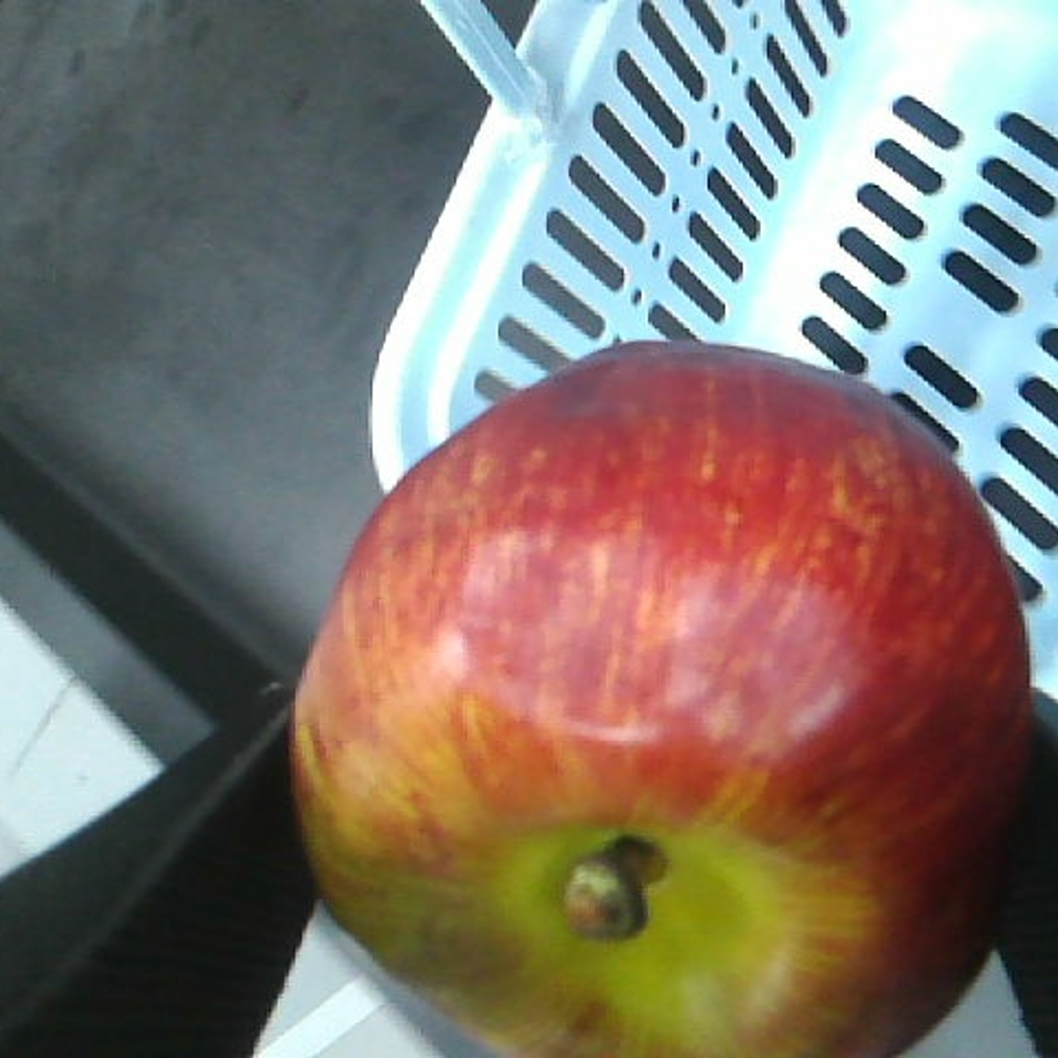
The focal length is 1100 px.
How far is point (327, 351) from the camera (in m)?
0.494
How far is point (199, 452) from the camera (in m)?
0.499
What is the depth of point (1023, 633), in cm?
10.9
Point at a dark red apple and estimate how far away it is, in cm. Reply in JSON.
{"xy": [662, 728], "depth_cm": 7.9}
